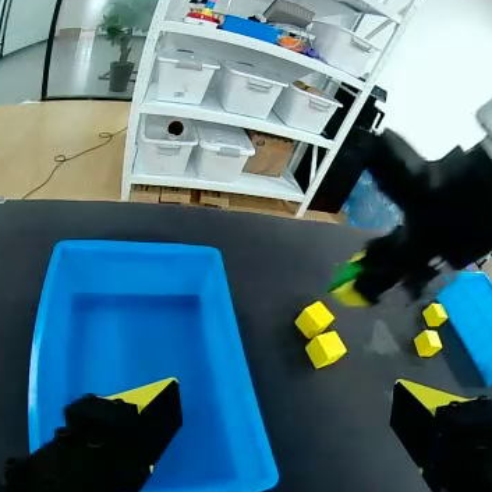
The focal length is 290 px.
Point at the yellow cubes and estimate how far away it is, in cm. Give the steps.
Position in the image: (314, 318)
Opposite edges: (300, 329), (327, 309)
Span in pixels = √((327 - 300)² + (329 - 309)²) = 34 px
True span ≈ 4.1 cm
Distance = focal length · true span / span in pixels = 290 · 4.1 / 34 = 35.0 cm
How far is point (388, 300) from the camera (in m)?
0.474
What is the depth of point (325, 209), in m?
2.058
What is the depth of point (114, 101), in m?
2.116
